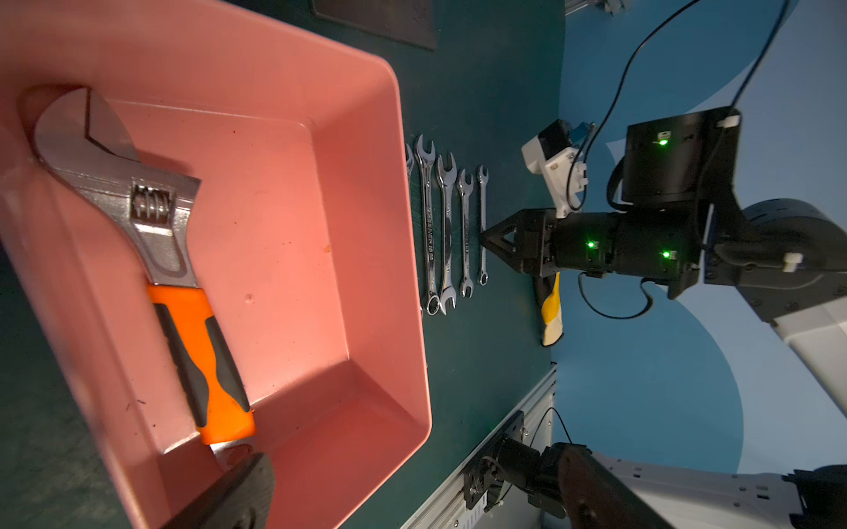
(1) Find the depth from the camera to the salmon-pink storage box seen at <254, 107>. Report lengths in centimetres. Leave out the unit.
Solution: 17.5
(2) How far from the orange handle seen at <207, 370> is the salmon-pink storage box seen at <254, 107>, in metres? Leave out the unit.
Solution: 0.146
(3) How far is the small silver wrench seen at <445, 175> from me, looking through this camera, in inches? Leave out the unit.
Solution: 13.1
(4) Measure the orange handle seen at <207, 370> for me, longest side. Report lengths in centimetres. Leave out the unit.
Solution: 9.3
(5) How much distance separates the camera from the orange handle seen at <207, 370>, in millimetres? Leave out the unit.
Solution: 170
